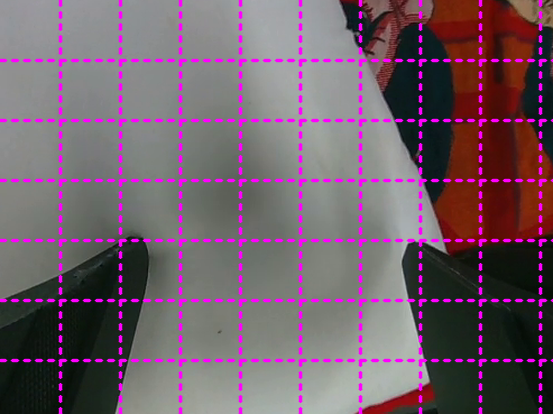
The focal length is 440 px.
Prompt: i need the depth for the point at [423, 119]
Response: 0.341 m

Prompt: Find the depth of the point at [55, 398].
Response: 0.091 m

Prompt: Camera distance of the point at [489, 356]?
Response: 0.090 m

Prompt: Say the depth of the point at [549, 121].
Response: 0.362 m

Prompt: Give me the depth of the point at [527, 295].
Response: 0.093 m

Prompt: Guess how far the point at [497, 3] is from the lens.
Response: 0.338 m

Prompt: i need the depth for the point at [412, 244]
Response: 0.142 m

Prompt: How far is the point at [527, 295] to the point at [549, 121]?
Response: 0.335 m

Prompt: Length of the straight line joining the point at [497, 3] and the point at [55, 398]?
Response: 0.386 m

